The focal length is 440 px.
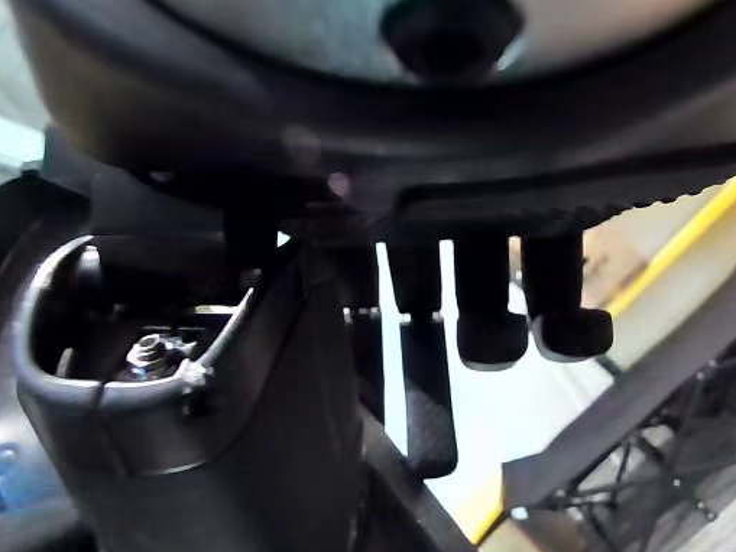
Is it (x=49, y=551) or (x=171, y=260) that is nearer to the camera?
(x=171, y=260)

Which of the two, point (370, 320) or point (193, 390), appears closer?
point (193, 390)

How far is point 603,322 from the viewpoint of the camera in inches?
4.76

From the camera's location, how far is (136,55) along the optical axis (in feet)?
0.162

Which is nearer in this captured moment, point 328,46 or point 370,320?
point 328,46

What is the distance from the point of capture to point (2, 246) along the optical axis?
0.198m

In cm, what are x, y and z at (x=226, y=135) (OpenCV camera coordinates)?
(-1.7, -1.7, 5.4)

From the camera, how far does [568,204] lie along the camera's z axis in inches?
2.40

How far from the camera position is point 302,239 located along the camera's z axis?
0.251ft

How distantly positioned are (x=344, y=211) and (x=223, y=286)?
0.021m

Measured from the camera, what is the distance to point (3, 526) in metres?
0.095

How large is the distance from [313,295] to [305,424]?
20 mm

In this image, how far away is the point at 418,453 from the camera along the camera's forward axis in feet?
0.393

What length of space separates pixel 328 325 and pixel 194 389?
0.028 meters

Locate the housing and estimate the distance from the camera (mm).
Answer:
(262, 432), 57 mm

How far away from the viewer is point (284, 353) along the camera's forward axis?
6.3 centimetres

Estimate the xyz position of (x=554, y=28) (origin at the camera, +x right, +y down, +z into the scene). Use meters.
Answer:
(0.019, -0.026, 0.046)
